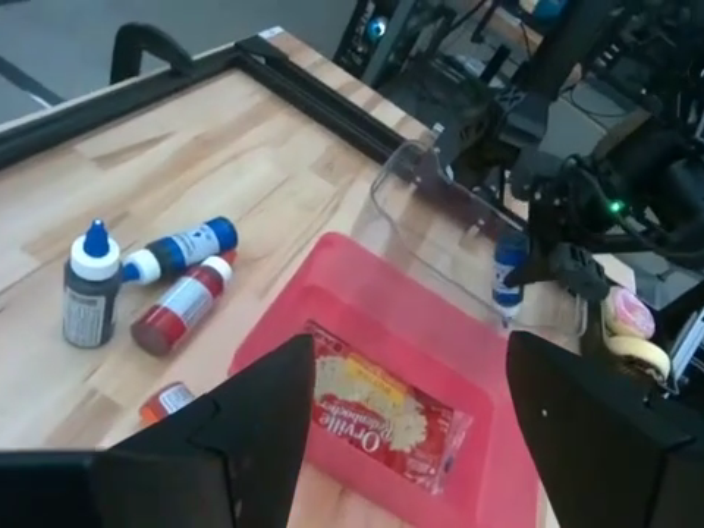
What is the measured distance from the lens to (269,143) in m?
0.62

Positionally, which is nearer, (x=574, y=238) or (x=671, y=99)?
(x=671, y=99)

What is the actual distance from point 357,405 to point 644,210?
0.30 meters

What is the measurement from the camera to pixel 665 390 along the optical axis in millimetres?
559

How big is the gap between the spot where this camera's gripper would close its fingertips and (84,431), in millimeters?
309

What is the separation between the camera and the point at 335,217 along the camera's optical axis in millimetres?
582

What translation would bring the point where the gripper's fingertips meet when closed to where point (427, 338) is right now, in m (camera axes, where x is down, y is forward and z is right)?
(0.057, 0.382, 0.064)

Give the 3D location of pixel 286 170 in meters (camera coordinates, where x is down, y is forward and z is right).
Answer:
(-0.116, 0.601, -0.081)

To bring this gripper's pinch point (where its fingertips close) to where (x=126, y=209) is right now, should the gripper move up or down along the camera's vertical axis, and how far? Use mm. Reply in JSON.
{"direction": "up", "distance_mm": 72}

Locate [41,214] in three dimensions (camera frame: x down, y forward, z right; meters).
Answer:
(-0.042, 0.419, -0.266)

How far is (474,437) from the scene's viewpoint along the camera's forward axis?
450mm

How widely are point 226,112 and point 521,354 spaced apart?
0.61 m

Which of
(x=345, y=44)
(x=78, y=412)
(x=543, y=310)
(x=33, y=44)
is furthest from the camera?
(x=345, y=44)

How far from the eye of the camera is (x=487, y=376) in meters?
0.49

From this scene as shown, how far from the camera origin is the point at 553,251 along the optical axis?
16.69 inches

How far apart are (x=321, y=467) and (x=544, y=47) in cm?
52.8

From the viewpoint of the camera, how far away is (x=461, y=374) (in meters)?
0.50

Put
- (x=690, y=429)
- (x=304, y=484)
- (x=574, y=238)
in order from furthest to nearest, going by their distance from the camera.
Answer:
(x=574, y=238)
(x=304, y=484)
(x=690, y=429)

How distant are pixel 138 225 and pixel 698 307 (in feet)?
2.31

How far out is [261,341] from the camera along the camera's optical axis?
0.35 metres

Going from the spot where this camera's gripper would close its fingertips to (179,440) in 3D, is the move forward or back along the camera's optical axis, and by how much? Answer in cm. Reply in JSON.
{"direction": "back", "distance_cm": 4.9}

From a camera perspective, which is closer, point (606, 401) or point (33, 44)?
point (606, 401)

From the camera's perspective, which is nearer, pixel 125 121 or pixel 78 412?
pixel 78 412

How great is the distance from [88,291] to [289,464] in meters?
0.28

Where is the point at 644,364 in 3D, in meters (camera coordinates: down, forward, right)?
(0.119, 0.542, 0.347)

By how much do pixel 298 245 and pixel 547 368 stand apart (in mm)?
451

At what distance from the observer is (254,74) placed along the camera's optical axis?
0.70 metres
